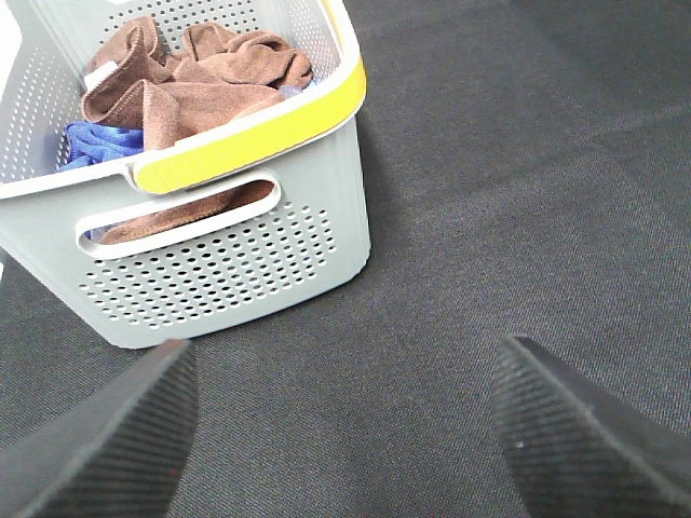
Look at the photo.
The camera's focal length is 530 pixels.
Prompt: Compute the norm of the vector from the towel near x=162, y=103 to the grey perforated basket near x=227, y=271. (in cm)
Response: ~13.6 cm.

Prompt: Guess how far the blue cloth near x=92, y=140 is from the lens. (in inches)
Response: ~19.1 in.

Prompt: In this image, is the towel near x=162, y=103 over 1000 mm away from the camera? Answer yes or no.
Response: No.

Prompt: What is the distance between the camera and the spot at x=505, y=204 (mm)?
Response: ~473 mm.

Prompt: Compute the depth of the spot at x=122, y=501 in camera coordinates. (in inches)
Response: ~3.3 in.

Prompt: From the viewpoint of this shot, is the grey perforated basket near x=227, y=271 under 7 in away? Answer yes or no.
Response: No.

